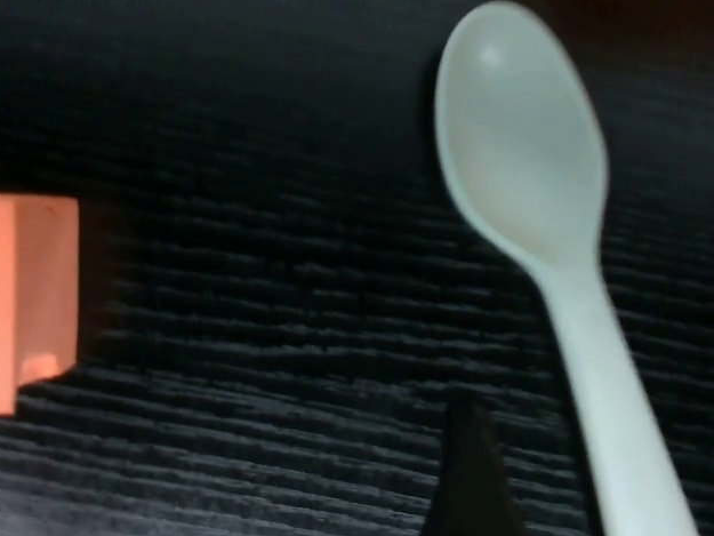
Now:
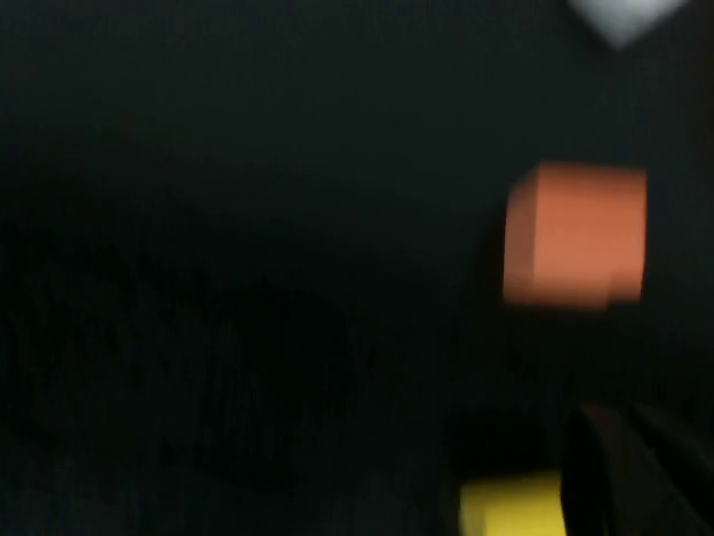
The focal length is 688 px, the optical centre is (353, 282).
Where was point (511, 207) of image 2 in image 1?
out of view
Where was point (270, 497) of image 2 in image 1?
out of view
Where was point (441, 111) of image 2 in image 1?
out of view
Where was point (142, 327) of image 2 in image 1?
out of view
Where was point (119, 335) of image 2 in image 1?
out of view
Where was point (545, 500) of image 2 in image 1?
out of view
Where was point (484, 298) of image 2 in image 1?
out of view
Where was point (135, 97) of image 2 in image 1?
out of view
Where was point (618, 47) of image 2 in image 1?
out of view
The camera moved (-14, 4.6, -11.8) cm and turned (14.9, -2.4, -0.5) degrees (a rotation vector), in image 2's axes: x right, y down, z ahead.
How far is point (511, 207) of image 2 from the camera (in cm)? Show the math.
In image 1: out of view, so can't triangulate
Depth by eye ≈ 27.3 cm
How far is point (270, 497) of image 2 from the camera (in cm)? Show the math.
In image 1: out of view, so can't triangulate
Depth by eye ≈ 25.4 cm
